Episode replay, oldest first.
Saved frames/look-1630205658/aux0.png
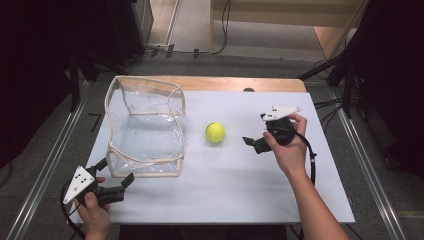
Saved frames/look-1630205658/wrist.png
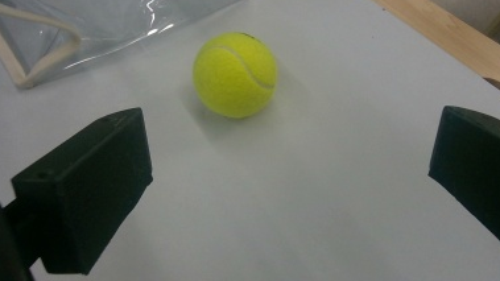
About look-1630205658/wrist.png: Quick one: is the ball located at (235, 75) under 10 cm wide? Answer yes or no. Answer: Yes
